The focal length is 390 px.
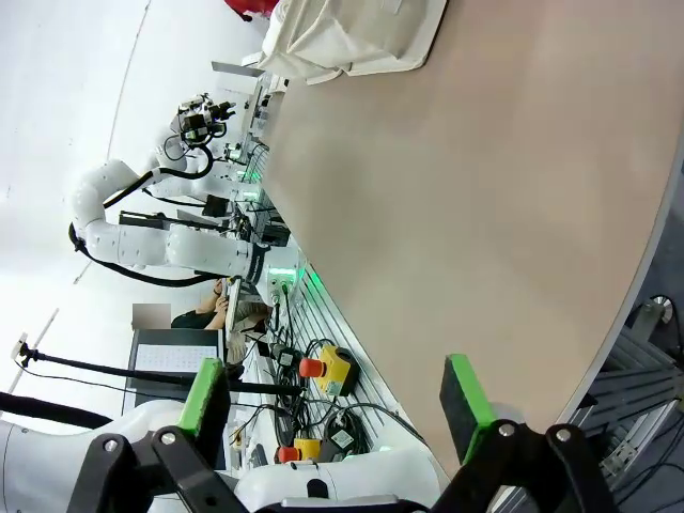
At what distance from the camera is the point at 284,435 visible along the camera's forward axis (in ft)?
3.084

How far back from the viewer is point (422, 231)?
35.9 centimetres

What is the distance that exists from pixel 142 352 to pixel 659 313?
5.339ft

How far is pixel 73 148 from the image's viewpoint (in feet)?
12.215

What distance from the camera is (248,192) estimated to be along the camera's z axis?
2.236 metres

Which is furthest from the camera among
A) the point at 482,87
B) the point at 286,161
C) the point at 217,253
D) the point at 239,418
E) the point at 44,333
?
the point at 44,333

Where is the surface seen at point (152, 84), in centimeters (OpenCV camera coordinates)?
(-237.9, -222.2, 404.5)

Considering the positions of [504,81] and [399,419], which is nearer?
[504,81]

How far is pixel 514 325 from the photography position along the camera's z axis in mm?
240

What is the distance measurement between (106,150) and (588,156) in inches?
197.93

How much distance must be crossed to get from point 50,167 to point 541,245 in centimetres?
513.4

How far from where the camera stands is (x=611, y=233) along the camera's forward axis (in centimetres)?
18.1

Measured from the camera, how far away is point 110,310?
3.864 m

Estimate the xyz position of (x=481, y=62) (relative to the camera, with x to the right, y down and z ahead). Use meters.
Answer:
(0.126, -0.184, 0.306)

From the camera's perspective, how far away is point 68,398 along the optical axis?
3067 millimetres

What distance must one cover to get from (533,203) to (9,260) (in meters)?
5.386

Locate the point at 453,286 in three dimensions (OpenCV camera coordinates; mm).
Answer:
(89, 19, 305)

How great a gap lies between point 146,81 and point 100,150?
1017mm

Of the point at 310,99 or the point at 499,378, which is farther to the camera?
the point at 310,99

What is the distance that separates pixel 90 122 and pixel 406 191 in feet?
15.999

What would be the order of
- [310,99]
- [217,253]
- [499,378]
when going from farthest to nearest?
[217,253]
[310,99]
[499,378]

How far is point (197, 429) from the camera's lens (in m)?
0.099

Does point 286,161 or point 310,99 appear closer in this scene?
point 310,99
